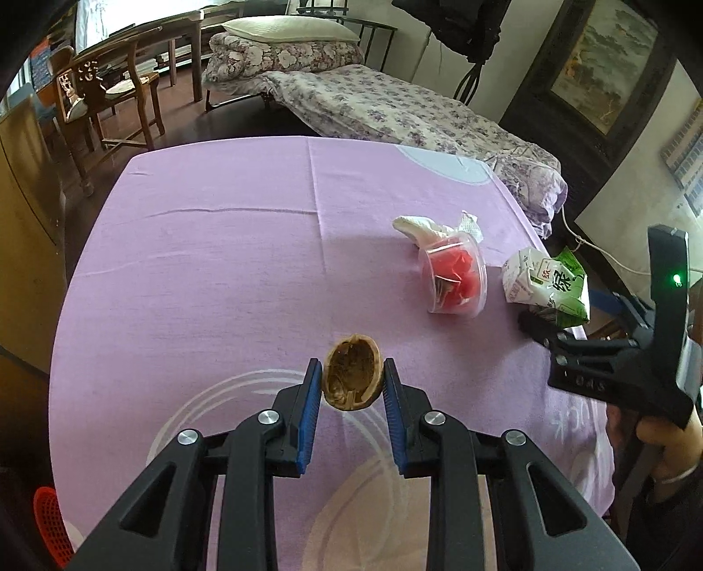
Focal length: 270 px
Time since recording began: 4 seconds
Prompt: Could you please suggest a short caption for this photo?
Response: Gripper holding a walnut shell

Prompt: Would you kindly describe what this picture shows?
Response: A black gripper holds half a walnut shell above a table with a purple cloth, in a room with a bed and wooden furniture.

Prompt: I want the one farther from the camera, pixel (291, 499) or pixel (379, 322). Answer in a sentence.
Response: Between pixel (379, 322) and pixel (291, 499), the one that lies farther from the camera is pixel (379, 322).

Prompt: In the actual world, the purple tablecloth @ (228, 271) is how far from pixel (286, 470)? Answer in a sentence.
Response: The straight-line distance between the purple tablecloth @ (228, 271) and pixel (286, 470) is 138 mm.

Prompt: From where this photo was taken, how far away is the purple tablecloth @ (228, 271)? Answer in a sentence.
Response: The camera is separated from the purple tablecloth @ (228, 271) by 166 mm.

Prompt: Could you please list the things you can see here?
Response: There is a walnut shell, a clear tub with something red in it, a green and white packet, a tablecloth, a bed, a wooden chair, a framed picture and a hand holding another black device.

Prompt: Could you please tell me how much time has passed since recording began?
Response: 4 seconds

